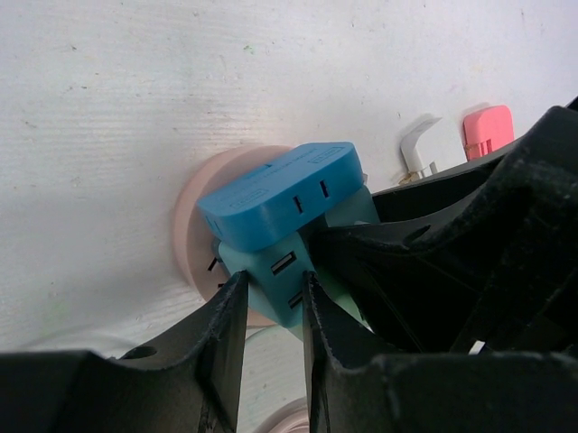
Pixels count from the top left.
Can you tell me whether the socket at pixel (275, 193) or the spot at pixel (369, 351) is closer to the camera? Looks like the spot at pixel (369, 351).
Can you tell me whether the spot at pixel (293, 50) or the spot at pixel (231, 200) is closer to the camera? Looks like the spot at pixel (231, 200).
Can you tell me whether the spot at pixel (231, 103) or the spot at pixel (88, 65) is closer to the camera? Looks like the spot at pixel (88, 65).
Can you tell me whether the spot at pixel (216, 322) or the spot at pixel (269, 151) is closer to the camera? Looks like the spot at pixel (216, 322).
